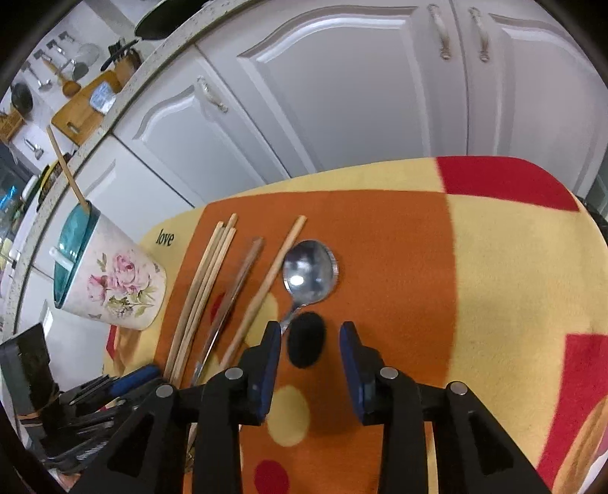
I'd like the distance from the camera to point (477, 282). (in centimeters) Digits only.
11.3

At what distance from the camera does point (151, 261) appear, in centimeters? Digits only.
23.3

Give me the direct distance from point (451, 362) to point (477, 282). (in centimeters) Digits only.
5.0

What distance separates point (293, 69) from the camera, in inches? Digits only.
12.1

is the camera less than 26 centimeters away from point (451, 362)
Yes

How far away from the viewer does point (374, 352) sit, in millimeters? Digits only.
93

